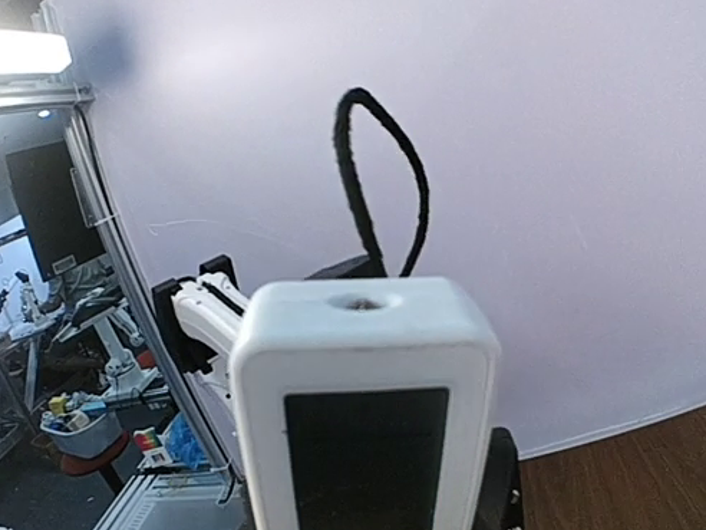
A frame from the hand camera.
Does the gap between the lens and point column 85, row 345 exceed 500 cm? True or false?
False.
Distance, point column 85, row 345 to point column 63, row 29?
~324.1 cm.
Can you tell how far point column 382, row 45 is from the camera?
~58.4 cm.
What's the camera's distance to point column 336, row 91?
~61.0 cm.
